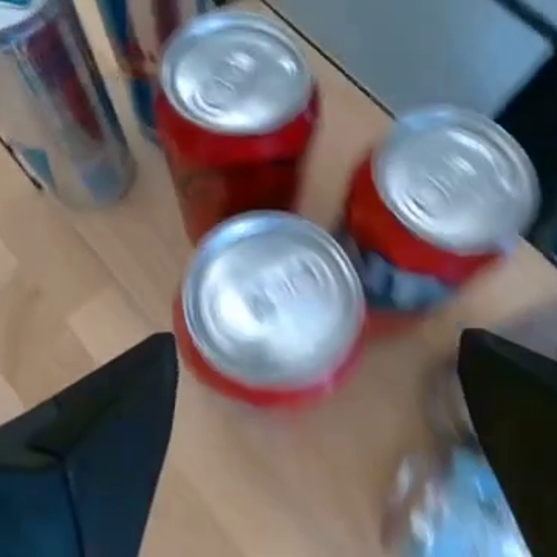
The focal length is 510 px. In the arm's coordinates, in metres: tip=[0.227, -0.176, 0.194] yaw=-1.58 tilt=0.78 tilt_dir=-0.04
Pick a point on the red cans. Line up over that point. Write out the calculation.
Red cans: at (271, 302)
Where the gripper would land: (303, 396)
Offset right in the image ≈ -0.010 m
Offset up in the image ≈ 0.027 m
Image right, in the arm's axes = (cos(yaw), sin(yaw)) = (cos(-1.58), sin(-1.58)) = (-0.009, -1.000)
Image up, in the arm's axes = (-sin(yaw), cos(yaw)) = (1.000, -0.009)
Move = offset right × image right + offset up × image up = -0.010 × (-0.009, -1.000) + 0.027 × (1.000, -0.009) = (0.027, 0.010) m
Goal = tip + move = (0.227, -0.176) + (0.027, 0.010) = (0.254, -0.166) m
Length of the move = √(0.027² + 0.010²) = 0.029 m
Lined up before moving (within 0.02 m)? 0.029 ≥ 0.02, so no
